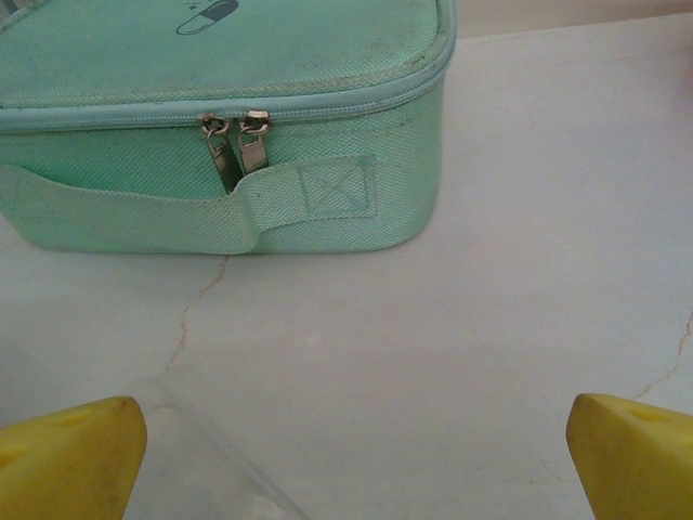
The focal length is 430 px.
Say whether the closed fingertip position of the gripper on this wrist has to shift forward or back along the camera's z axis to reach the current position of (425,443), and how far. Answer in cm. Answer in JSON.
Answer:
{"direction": "forward", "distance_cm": 5.6}

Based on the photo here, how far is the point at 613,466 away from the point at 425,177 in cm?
14.2

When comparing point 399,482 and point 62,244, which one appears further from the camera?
point 62,244

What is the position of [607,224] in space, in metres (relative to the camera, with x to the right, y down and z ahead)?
(0.129, -0.017, 0.208)

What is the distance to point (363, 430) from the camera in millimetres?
155

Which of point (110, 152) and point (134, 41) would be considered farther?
point (134, 41)

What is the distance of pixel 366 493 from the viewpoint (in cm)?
14.1

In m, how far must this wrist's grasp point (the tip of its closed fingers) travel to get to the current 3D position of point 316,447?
0.07

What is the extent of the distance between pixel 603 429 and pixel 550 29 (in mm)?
389

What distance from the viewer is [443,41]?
168 mm

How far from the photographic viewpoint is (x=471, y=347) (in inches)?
6.81

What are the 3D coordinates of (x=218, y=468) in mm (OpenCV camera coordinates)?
(-46, 75, 152)

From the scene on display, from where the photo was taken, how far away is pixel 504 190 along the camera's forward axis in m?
0.23

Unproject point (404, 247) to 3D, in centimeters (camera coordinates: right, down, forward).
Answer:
(2.9, -0.6, 21.4)

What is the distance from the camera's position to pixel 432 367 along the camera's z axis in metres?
0.17

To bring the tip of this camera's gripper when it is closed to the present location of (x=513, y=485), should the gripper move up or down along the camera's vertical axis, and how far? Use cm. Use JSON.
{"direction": "down", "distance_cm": 3.9}

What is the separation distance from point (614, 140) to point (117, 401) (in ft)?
0.93

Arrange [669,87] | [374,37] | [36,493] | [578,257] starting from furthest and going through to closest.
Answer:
[669,87], [578,257], [374,37], [36,493]

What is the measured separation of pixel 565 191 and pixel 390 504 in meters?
0.18

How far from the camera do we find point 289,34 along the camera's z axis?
19.0cm

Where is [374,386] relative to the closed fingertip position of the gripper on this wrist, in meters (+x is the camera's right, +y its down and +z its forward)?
(0.009, 0.015, 0.073)

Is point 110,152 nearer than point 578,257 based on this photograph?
Yes

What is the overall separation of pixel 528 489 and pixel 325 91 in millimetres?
152

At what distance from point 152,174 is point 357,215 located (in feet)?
0.30

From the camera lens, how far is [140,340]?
0.635 ft

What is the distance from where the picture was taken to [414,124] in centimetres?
17.0

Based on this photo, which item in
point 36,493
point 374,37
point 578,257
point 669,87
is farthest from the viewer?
point 669,87
